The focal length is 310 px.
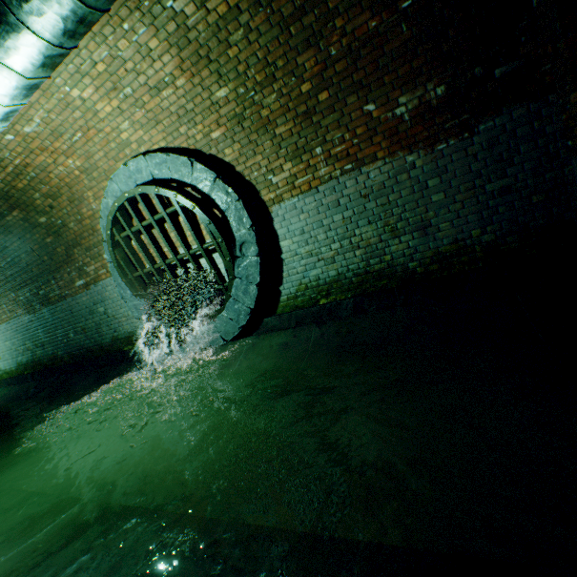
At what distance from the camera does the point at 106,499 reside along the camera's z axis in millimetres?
2775

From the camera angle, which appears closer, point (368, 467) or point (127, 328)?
point (368, 467)

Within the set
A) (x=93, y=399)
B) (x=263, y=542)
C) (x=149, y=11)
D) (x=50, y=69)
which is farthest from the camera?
(x=93, y=399)

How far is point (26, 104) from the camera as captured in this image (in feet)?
10.6

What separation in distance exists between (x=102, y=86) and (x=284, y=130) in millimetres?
2523

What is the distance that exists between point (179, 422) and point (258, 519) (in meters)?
2.25

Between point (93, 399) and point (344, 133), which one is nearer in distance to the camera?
point (344, 133)

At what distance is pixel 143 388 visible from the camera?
543cm

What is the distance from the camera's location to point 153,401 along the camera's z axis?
4.69m

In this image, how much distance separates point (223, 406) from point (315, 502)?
7.24ft

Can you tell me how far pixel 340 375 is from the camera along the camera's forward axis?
3410 mm

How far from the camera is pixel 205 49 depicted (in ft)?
12.3

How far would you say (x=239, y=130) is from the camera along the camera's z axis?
4388 millimetres

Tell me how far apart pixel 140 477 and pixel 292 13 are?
5.13 metres

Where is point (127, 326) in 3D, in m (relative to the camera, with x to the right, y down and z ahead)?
(-3.59, 0.85, 6.79)

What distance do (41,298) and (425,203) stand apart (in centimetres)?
919

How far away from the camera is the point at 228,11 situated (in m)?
3.45

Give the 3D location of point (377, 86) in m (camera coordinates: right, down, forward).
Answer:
(1.05, -2.40, 3.65)

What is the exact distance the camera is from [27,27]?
2431 millimetres

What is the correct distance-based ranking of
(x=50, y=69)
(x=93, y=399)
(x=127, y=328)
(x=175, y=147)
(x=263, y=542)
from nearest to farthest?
1. (x=263, y=542)
2. (x=50, y=69)
3. (x=175, y=147)
4. (x=93, y=399)
5. (x=127, y=328)

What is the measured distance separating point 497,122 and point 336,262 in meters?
2.41

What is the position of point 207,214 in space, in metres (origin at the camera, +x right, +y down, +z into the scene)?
(-1.22, -1.12, 4.60)

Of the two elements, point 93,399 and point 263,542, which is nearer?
point 263,542
